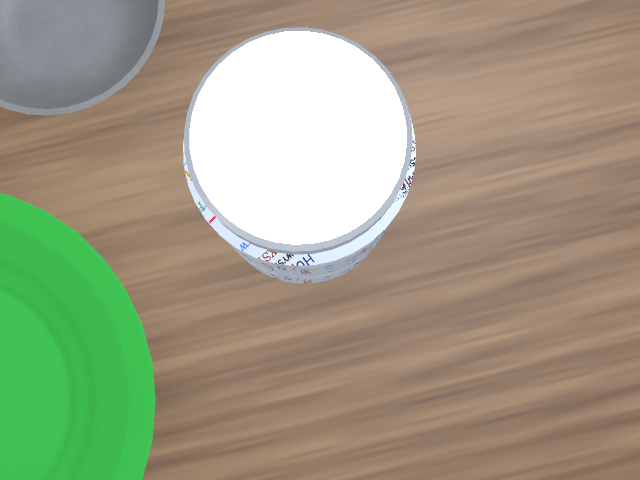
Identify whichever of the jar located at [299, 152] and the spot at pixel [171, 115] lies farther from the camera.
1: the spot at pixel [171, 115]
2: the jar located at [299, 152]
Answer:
1: the spot at pixel [171, 115]
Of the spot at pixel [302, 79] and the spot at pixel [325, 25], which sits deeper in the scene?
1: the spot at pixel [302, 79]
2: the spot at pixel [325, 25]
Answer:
2: the spot at pixel [325, 25]
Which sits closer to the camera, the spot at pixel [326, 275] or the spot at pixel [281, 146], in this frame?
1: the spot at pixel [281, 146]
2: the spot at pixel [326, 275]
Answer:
1: the spot at pixel [281, 146]
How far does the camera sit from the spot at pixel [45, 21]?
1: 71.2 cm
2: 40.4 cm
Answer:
2: 40.4 cm
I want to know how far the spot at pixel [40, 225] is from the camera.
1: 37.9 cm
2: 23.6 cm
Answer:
1: 37.9 cm
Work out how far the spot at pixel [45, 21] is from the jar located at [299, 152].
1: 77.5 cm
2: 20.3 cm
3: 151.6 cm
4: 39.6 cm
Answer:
2: 20.3 cm
